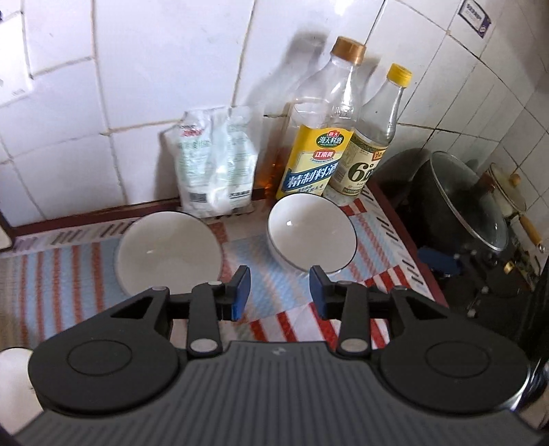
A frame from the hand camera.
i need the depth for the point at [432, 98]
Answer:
approximately 38.8 cm
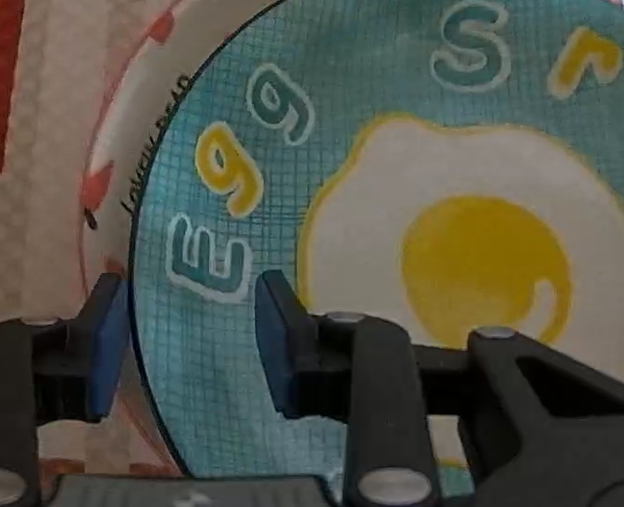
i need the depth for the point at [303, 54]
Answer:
approximately 19.4 cm
